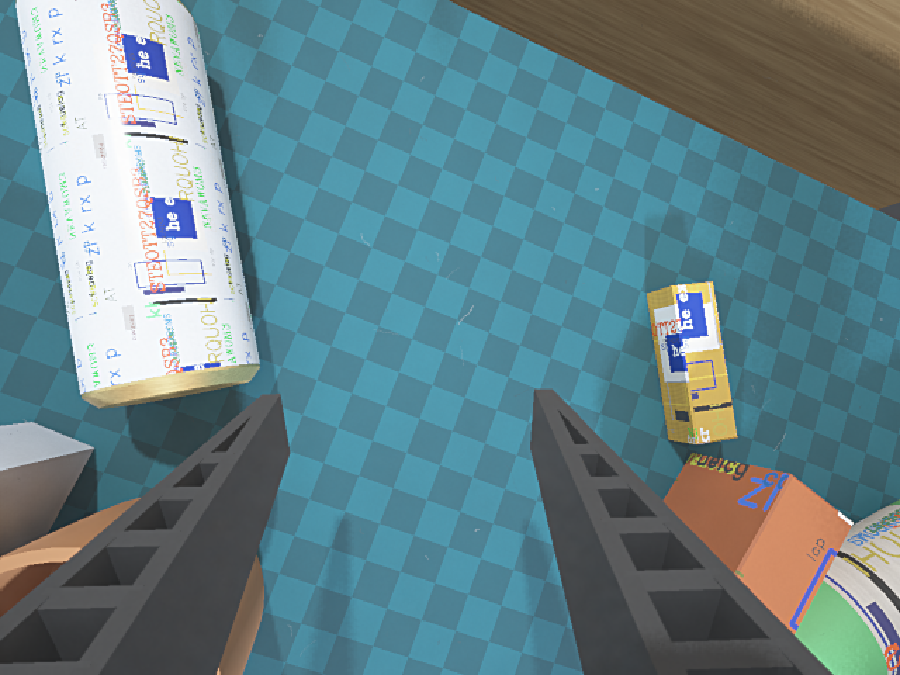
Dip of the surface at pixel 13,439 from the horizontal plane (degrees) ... 90 degrees
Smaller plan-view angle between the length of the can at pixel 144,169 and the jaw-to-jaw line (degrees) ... 79 degrees
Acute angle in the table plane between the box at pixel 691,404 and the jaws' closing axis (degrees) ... 84 degrees
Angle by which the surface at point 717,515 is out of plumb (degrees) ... 0 degrees
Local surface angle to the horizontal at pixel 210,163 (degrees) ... 70 degrees
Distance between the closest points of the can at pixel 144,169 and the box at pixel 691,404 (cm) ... 16.4 cm
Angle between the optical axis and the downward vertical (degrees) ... 11 degrees
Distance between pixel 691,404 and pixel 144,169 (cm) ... 21.2 cm
